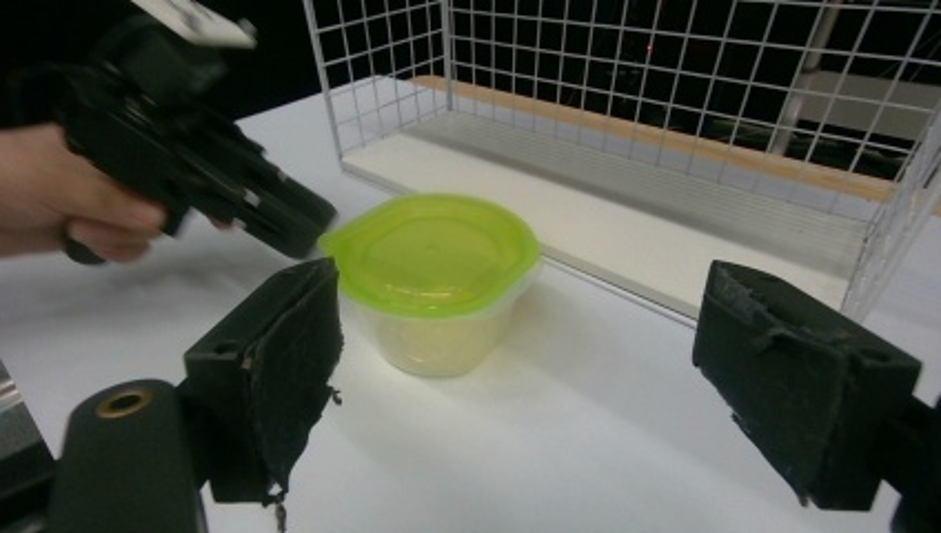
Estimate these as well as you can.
What's the grasp width for the tub at (433, 276)?
Answer: 9.6 cm
Could you estimate how far the tub at (433, 276) is from the camera?
Answer: 23.7 cm
